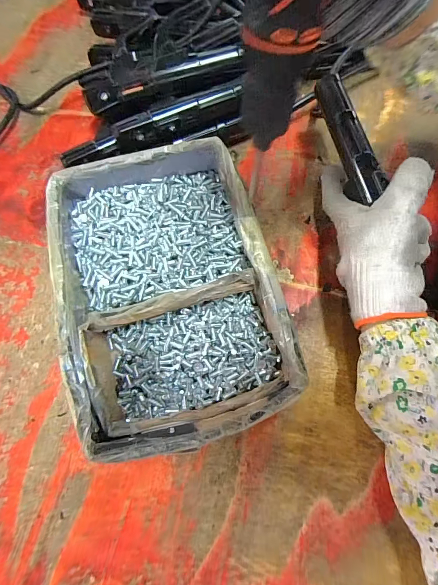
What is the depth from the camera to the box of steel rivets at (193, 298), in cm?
28.7
